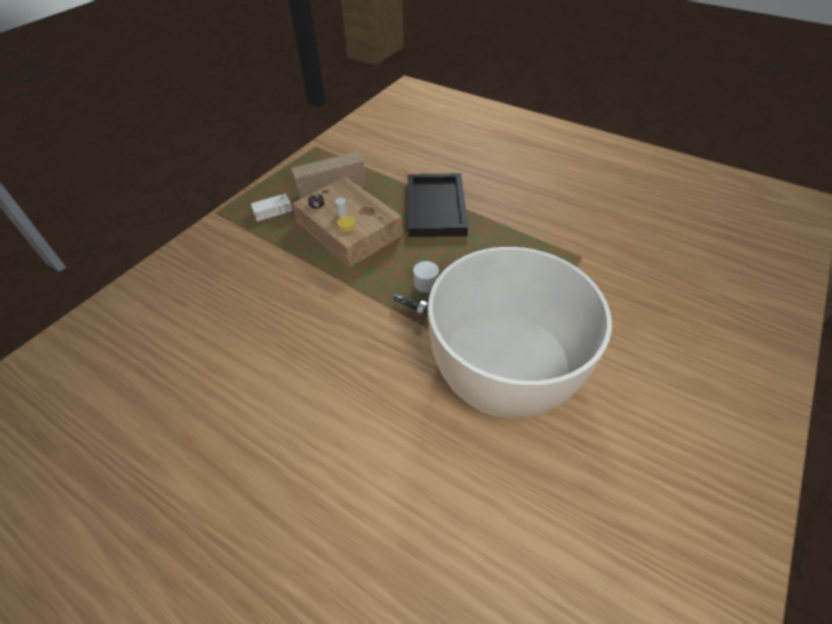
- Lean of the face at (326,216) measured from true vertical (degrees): 90
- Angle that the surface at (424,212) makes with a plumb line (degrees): 90
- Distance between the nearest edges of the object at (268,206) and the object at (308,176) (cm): 1.7
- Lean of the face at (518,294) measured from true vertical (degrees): 15
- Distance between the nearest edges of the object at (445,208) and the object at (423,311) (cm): 12.5
